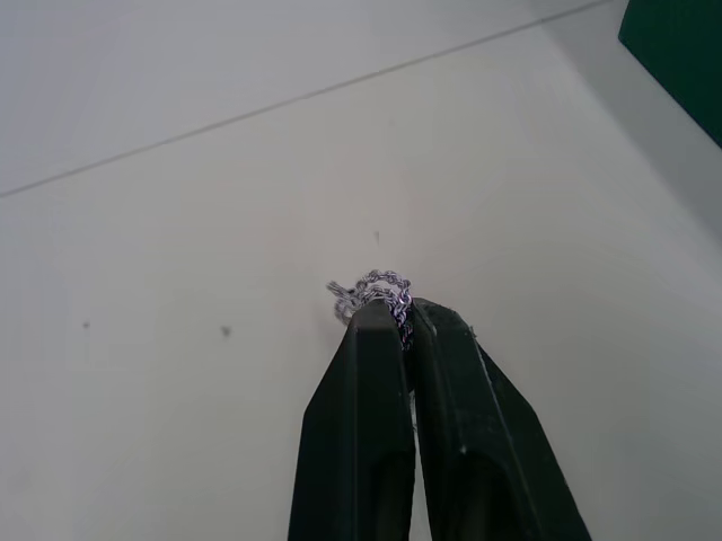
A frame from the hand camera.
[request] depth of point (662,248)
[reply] roughly 5.1 in
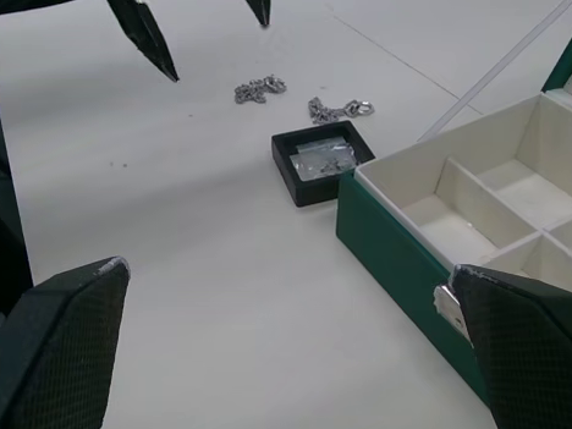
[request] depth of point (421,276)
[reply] roughly 10.2 in
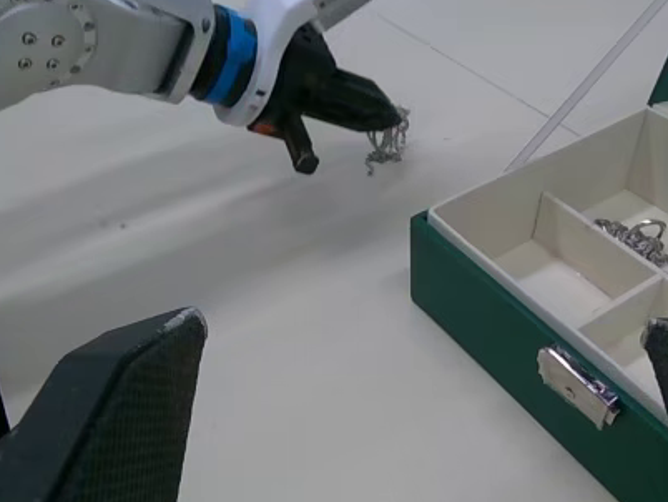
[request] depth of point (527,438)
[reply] roughly 10.9 in
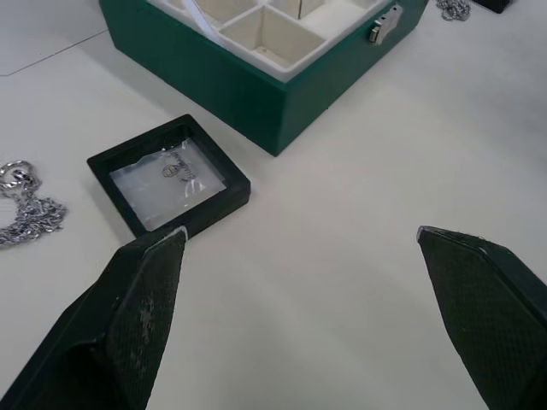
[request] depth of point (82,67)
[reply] roughly 9.5 in
